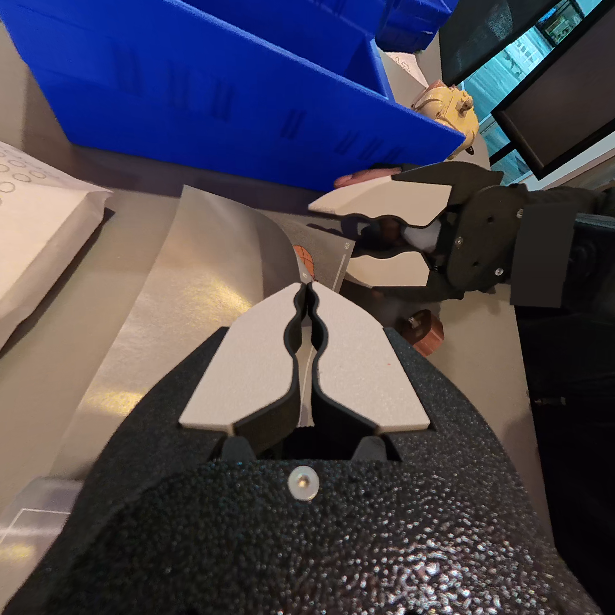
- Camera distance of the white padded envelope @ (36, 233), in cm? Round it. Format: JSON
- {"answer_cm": 12}
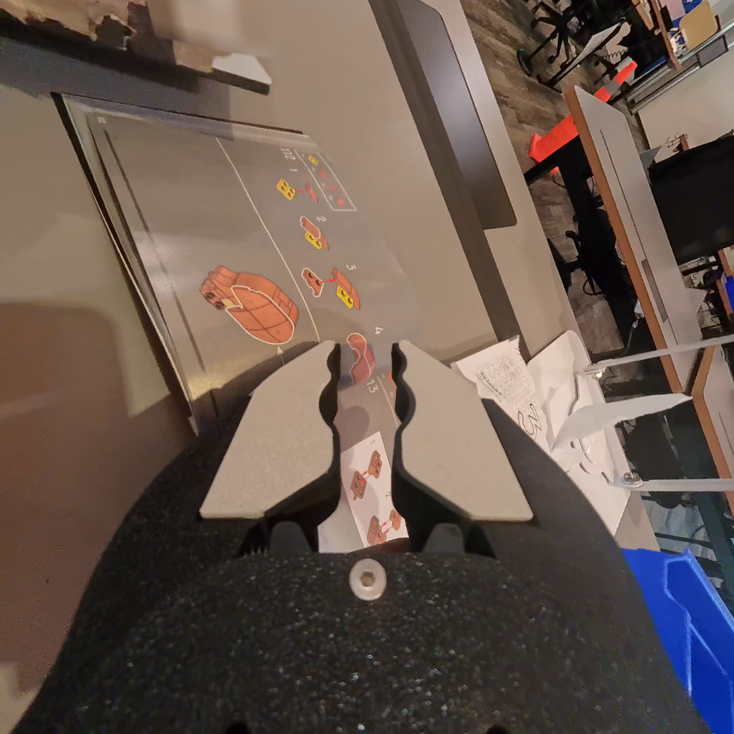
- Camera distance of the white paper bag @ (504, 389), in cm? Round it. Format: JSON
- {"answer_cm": 25}
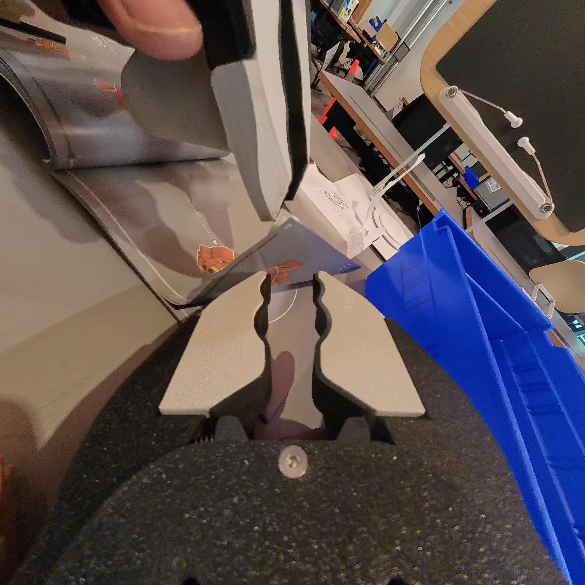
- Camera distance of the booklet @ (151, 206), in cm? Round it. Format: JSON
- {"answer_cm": 16}
